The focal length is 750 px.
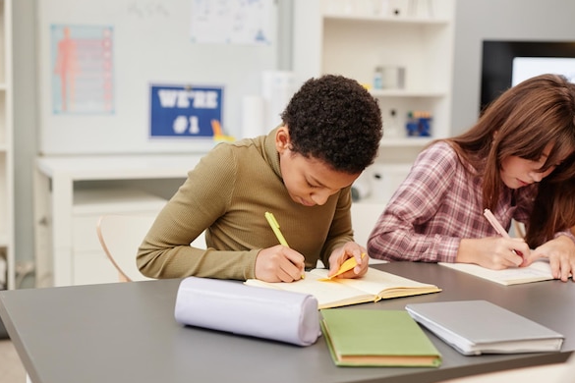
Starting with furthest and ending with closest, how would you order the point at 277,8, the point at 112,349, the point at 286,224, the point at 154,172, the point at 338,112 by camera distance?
the point at 277,8 > the point at 154,172 > the point at 286,224 > the point at 338,112 > the point at 112,349

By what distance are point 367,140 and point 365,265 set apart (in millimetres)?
227

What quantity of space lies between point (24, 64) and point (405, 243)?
82.6 inches

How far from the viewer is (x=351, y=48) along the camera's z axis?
361 cm

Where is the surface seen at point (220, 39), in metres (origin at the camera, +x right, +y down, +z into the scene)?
(-0.30, -0.69, 3.40)

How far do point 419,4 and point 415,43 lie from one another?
21cm

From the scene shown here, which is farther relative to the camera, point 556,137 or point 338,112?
point 556,137

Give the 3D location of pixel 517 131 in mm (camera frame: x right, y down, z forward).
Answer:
(513, -135, 1674)

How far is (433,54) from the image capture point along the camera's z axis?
3.66 meters

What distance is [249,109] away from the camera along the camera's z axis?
10.8ft

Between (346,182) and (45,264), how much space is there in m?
2.10

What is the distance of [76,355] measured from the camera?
0.92 m

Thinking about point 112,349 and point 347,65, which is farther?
point 347,65

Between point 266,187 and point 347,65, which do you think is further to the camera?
point 347,65

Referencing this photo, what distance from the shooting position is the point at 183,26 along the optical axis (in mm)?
3318

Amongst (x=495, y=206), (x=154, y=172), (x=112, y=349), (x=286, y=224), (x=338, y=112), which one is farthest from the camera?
(x=154, y=172)

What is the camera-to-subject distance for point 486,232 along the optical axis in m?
1.83

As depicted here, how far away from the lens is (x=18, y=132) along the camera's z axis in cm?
311

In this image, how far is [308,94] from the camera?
1.34m

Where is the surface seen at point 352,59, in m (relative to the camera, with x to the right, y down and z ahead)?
(0.31, -0.64, 3.62)

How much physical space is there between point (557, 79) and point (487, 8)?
7.66 ft

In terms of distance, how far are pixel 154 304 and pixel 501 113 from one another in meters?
0.99

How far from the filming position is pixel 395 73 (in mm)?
3581
